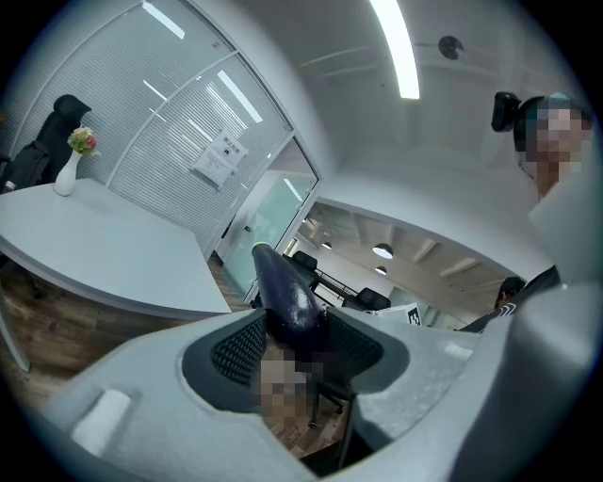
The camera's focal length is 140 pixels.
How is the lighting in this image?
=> The room is lit by bright white ceiling lights.
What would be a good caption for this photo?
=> A gripper holding an eggplant in an office.
Give me the range from the camera to the eggplant at (285, 291). In metres, please.
=> 0.10
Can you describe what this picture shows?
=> A gripper holds a dark purple eggplant in an office with a white table, a vase of flowers, black chairs and glass partitions, while a person with a blurred face is partly visible at the right.
